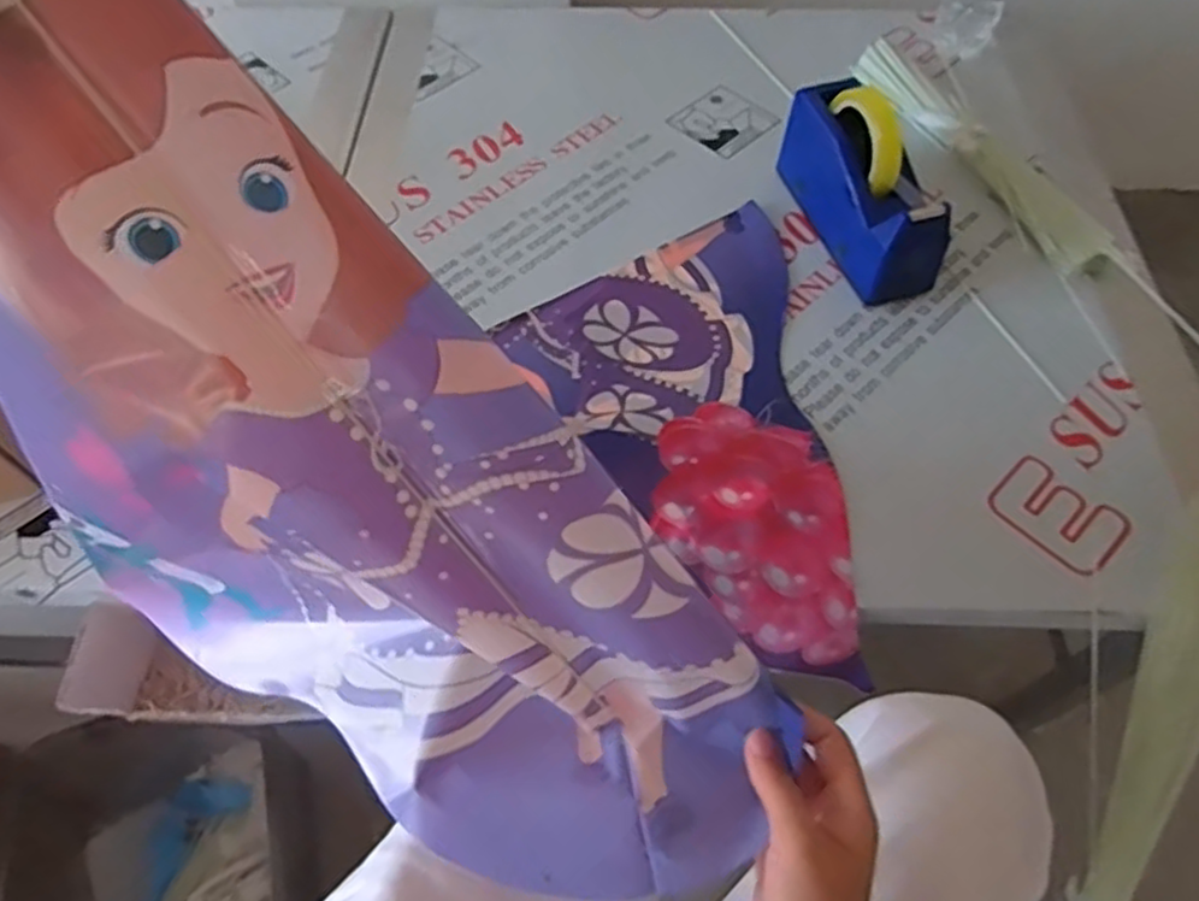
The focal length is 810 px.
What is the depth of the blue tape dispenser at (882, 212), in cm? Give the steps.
Opposite edges: (800, 88), (931, 288)
Physical size ≈ 22.2 cm
Size in pixels = sqrt((931 - 800)^2 + (288 - 88)^2) = 239 px
Distance from the camera = focal length * physical size / size in pixels = 810 * 22.2 / 239 = 75.2 cm
